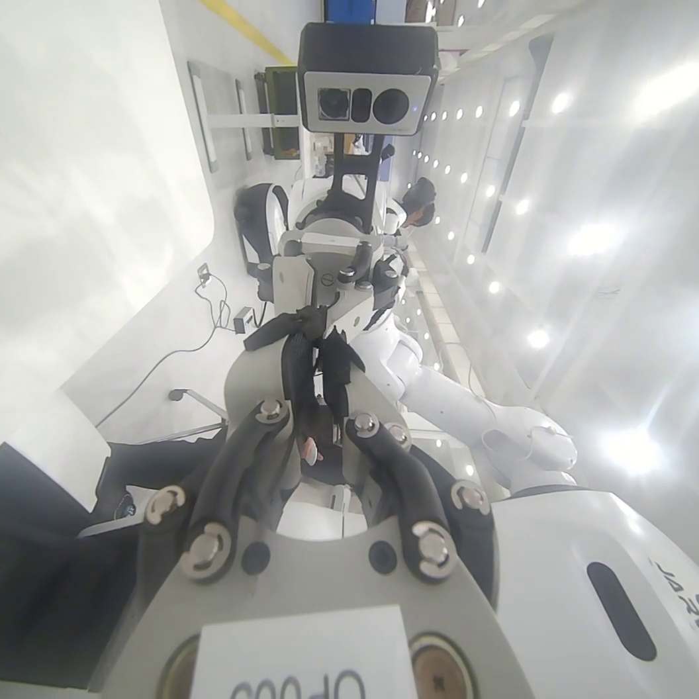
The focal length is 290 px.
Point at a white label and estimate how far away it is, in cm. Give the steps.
Location: (354, 654)
Opposite edges: (198, 652), (408, 652)
Size in the image = 408 - 198 = 210 px
True size ~ 3.2 cm
Distance from the camera = focal length * true size / size in the image = 290 * 3.2 / 210 = 4.4 cm
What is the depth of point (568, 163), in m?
3.991
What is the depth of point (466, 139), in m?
5.831
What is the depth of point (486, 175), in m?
5.514
